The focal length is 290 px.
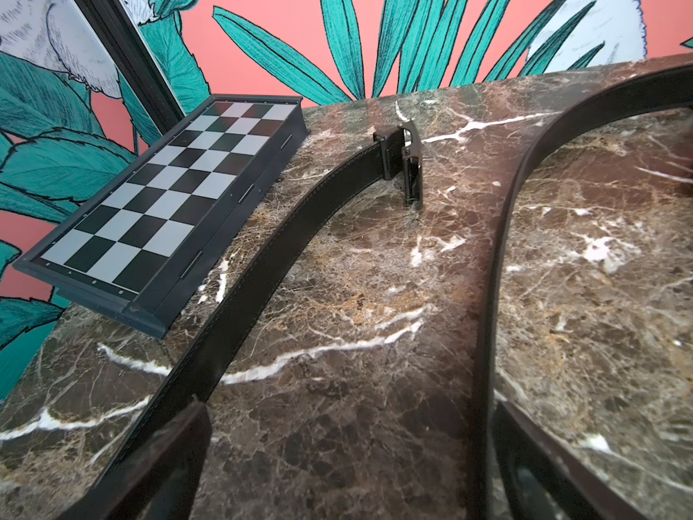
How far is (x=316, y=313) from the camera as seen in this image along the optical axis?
20.0cm

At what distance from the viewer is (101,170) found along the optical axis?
0.339 meters

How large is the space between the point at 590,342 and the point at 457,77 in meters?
0.342

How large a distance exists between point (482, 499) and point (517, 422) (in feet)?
0.202

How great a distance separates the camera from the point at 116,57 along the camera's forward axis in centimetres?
34.8

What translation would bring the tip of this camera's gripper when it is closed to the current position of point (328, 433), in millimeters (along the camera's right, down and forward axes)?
(-10, 38, 61)

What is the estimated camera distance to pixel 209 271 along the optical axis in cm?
24.0

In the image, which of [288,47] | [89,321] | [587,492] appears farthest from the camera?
[288,47]

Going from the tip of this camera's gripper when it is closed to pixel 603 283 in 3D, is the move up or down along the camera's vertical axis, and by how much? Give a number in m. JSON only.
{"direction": "up", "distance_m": 0.035}

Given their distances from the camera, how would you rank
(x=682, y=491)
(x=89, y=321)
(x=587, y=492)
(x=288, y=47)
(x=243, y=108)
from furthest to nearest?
(x=288, y=47) > (x=243, y=108) > (x=89, y=321) > (x=682, y=491) > (x=587, y=492)

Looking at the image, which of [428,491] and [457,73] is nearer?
[428,491]

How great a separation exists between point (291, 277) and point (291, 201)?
84mm

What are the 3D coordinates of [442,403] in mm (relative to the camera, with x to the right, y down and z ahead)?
(51, 71, 156)

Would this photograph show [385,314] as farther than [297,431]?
Yes

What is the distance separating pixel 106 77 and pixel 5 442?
0.357 meters

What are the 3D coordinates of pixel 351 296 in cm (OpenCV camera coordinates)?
(0.4, 2.3, 20.4)

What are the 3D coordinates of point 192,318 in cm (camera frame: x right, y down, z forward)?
(-11.3, 4.0, 21.7)

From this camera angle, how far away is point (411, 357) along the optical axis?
0.172 metres

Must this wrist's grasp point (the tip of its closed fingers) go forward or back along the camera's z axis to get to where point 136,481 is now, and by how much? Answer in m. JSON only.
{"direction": "back", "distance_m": 0.030}

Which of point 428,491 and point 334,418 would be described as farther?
point 334,418

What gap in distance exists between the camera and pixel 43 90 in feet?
0.948

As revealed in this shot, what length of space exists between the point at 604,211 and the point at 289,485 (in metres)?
0.261

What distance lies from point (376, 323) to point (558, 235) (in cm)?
14.1

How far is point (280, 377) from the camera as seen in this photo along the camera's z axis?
7.06 inches

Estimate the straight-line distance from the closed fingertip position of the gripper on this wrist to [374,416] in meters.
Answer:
0.070

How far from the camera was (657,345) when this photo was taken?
15.4 centimetres

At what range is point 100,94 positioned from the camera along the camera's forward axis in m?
0.340
